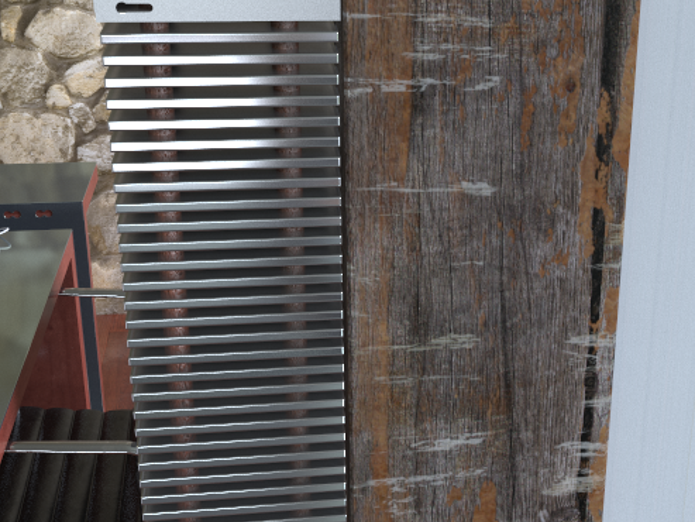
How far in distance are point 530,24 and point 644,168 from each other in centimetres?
11

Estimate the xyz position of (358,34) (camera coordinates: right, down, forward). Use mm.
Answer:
(6, -112, 621)

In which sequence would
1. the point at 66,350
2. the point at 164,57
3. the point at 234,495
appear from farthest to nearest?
the point at 66,350
the point at 234,495
the point at 164,57

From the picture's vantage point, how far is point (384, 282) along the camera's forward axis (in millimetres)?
672

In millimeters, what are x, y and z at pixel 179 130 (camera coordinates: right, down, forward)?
(-83, -66, 640)

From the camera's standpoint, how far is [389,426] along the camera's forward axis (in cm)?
70

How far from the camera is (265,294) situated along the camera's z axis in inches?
26.0

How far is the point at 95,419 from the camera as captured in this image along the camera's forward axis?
2390 millimetres

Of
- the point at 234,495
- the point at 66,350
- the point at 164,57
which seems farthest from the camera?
the point at 66,350

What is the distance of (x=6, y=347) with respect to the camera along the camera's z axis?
6.54ft

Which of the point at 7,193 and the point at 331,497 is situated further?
the point at 7,193

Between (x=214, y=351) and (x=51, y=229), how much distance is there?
2050mm

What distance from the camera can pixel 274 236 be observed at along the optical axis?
649 mm

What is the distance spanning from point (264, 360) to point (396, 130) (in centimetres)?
15

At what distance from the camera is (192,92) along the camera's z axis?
0.63 meters

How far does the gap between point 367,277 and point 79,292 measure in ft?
5.72

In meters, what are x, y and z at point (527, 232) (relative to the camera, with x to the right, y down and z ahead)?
(0.10, -0.02, 0.67)

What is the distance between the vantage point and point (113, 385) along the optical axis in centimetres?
345

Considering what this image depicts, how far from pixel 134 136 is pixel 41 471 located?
1.68 meters

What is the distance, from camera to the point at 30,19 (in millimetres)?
3530

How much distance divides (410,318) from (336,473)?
0.32 ft

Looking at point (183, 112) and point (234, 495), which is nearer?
point (183, 112)

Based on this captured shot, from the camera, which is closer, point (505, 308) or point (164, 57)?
point (164, 57)
